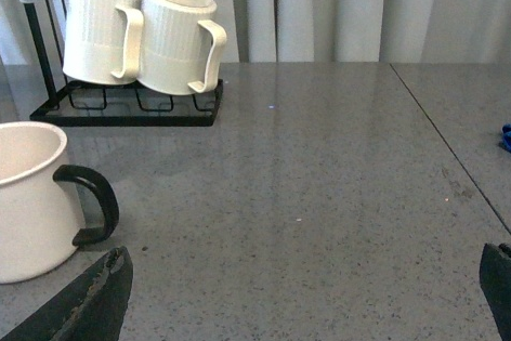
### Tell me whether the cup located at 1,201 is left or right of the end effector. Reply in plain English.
Left, no doubt.

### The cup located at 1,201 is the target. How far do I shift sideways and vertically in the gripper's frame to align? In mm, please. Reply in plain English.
It's 169 millimeters left and 87 millimeters down in the gripper's frame.

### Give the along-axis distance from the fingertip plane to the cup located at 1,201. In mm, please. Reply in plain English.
Roughly 141 millimeters ahead of the tips.

